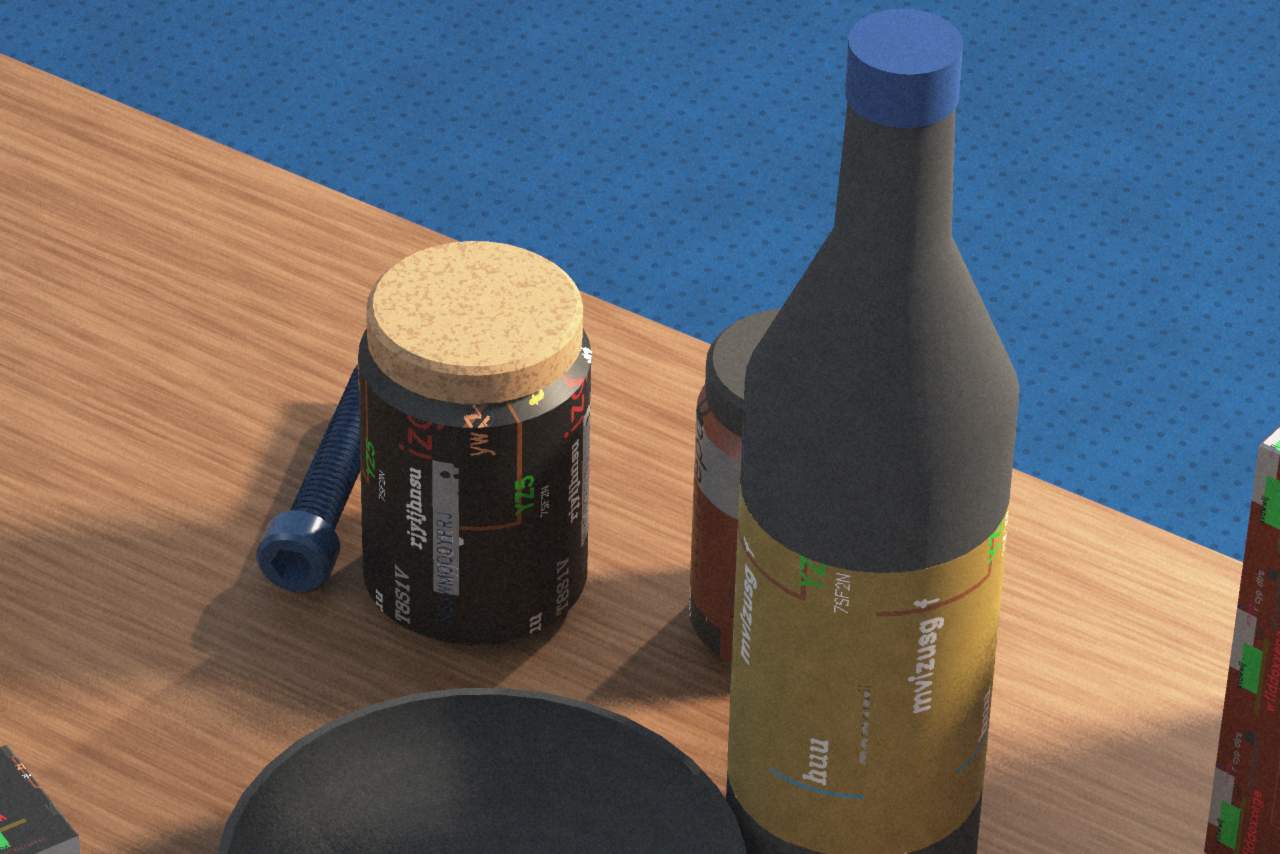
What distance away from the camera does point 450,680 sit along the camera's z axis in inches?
58.03

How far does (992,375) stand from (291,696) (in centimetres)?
29.6

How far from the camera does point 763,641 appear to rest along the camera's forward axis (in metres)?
1.326

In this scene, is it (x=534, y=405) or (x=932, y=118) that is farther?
(x=534, y=405)

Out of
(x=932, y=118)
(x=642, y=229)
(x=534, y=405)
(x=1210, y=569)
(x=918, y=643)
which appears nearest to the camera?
(x=932, y=118)

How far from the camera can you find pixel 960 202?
3.215 meters

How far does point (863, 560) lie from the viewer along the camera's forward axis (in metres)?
1.287

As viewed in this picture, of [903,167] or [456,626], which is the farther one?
[456,626]

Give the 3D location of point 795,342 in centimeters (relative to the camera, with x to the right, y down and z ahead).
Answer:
(4.2, -2.3, 127.2)

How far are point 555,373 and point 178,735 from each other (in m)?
0.164

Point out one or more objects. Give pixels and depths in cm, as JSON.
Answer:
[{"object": "bottle", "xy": [874, 496], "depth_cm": 127.3}]

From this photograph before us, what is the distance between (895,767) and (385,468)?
20.6 cm

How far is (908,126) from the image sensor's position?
4.010 ft

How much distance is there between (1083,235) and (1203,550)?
167.2 centimetres

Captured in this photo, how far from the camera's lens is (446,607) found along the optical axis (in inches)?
57.88

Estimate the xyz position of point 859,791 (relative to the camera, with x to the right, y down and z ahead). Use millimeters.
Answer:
(63, 104, 1342)

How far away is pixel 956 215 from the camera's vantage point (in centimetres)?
320.3

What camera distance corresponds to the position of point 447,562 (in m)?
1.458
